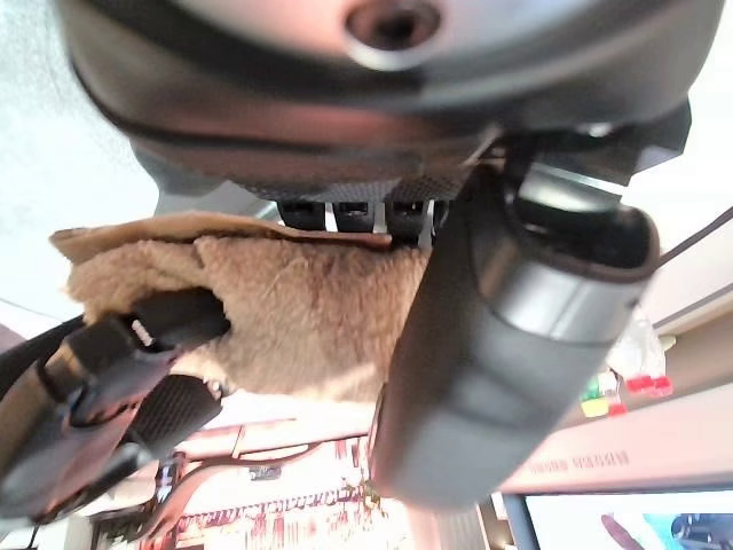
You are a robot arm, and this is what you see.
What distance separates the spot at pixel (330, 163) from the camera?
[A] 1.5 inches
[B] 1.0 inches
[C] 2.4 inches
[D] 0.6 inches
[C] 2.4 inches

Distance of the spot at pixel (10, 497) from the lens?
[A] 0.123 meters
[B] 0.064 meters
[A] 0.123 meters

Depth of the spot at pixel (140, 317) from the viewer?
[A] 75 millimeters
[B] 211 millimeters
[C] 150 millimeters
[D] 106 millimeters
[D] 106 millimeters

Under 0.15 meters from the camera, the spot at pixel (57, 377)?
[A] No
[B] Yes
[B] Yes

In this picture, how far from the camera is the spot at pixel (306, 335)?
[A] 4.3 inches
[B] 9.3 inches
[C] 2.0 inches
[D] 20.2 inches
[A] 4.3 inches

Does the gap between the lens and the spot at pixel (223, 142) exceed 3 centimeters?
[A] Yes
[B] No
[A] Yes

